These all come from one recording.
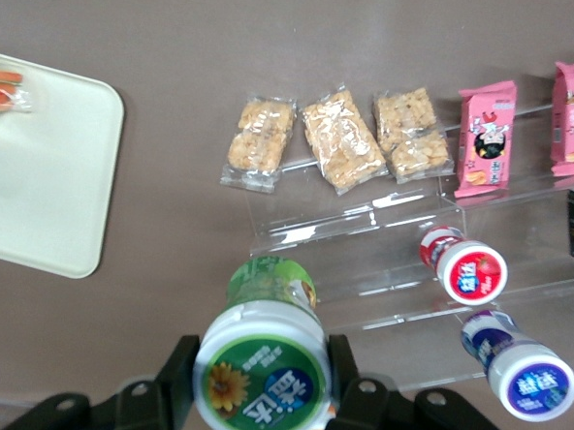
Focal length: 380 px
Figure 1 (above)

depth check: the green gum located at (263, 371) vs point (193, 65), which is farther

point (193, 65)

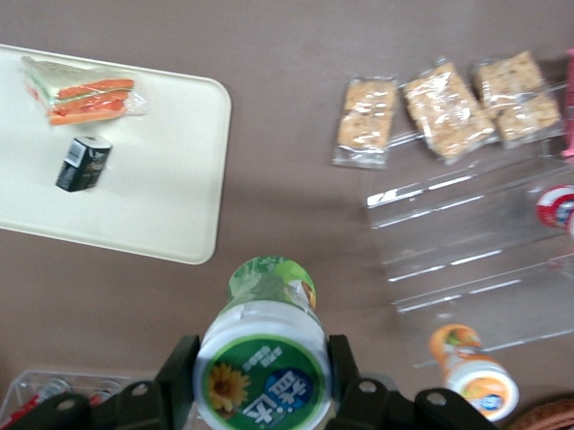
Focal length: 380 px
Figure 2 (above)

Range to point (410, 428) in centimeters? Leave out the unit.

9.4

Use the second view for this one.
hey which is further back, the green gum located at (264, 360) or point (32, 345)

point (32, 345)

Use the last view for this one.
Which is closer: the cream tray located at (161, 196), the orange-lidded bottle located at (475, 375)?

orange-lidded bottle

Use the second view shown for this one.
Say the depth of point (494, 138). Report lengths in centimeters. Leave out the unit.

43.8

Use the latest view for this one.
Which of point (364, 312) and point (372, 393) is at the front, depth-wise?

point (372, 393)

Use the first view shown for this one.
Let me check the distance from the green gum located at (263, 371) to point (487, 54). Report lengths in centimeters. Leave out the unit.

46.9

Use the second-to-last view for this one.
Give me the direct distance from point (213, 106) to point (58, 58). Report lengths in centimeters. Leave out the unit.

20.6

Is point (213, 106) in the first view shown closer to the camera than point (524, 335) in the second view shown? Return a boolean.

True

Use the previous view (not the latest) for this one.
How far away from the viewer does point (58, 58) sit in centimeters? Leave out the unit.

47.5

